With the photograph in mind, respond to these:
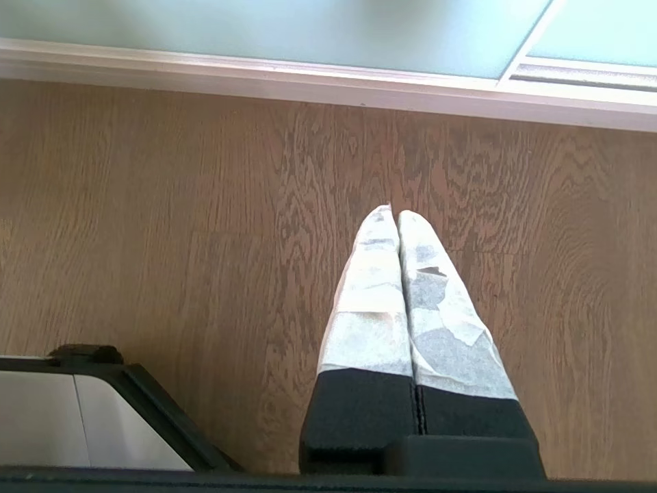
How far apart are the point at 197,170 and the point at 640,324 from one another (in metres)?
0.736

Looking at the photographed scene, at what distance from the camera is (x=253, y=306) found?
0.666m

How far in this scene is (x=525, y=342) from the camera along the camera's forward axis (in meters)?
0.652

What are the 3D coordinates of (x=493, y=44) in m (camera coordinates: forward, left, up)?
(0.547, -0.210, 0.258)

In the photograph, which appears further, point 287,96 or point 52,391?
point 287,96

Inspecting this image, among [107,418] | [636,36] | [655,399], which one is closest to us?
[107,418]

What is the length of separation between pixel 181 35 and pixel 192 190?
0.220m

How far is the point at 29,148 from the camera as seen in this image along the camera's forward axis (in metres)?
0.709

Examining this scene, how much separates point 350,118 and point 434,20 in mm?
222

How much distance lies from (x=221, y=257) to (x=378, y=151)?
0.295 m

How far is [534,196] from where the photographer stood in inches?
26.97

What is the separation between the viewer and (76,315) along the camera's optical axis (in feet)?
2.190

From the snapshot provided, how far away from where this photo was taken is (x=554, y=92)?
63.2cm

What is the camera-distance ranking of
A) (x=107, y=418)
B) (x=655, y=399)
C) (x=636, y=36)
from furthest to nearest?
(x=655, y=399) → (x=636, y=36) → (x=107, y=418)

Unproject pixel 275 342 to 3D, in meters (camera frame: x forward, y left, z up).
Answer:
(0.657, 0.078, -0.141)

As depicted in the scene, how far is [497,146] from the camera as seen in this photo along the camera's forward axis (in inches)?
27.49

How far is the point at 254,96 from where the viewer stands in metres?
0.713

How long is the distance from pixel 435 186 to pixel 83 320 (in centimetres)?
57.0

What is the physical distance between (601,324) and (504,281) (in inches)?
6.57

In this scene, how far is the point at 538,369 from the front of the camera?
647mm

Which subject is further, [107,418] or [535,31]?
[535,31]

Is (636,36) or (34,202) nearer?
(636,36)

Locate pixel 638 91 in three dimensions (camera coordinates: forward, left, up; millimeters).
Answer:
(613, -453, 227)
